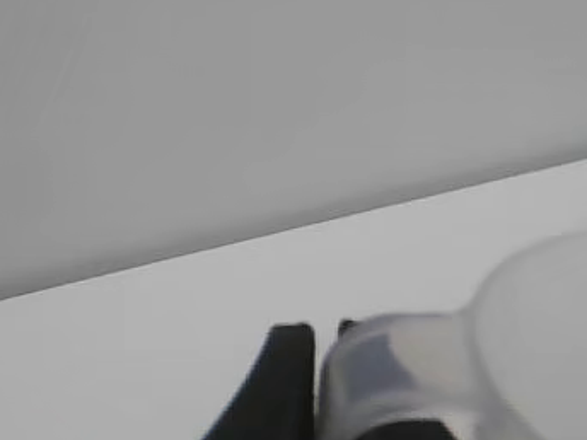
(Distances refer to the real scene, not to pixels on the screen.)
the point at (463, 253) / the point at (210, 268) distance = 12.1 cm
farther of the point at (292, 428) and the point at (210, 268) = the point at (210, 268)
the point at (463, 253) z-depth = 42.4 cm
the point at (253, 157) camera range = 42.2 cm
